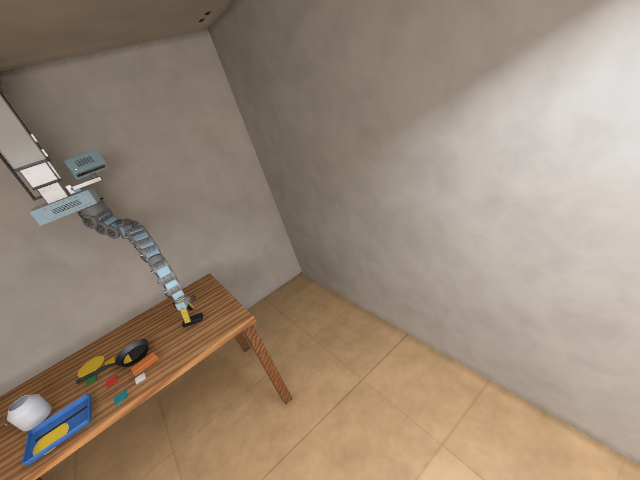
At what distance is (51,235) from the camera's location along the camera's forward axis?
2.086 m

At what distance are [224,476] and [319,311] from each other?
136.5cm

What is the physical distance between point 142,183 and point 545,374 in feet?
9.299

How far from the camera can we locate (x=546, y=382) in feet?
4.928

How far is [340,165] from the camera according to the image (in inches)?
74.89

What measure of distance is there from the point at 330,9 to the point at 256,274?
2338 millimetres

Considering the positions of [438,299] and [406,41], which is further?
[438,299]

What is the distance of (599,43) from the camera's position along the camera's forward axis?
0.798 m

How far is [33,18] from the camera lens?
1.289 m

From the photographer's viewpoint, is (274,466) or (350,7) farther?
(274,466)

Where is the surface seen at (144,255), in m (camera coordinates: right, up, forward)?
(-0.995, -0.088, 1.719)

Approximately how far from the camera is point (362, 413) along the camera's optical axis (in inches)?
73.68

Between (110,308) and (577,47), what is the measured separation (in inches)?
119.37

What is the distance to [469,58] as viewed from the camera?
1.050 metres

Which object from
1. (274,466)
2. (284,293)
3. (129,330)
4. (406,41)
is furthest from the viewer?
(284,293)

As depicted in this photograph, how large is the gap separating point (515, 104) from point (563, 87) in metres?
0.134

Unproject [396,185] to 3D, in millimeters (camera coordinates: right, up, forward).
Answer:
(408, 291, 1617)

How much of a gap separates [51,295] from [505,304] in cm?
289.3

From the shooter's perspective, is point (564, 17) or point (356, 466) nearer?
point (564, 17)

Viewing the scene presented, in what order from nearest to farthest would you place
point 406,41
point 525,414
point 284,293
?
1. point 406,41
2. point 525,414
3. point 284,293

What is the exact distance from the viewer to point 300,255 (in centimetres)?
318.4

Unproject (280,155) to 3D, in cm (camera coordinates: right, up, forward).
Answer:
(-31.7, 67.9, 243.5)

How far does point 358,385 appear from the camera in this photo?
6.697ft
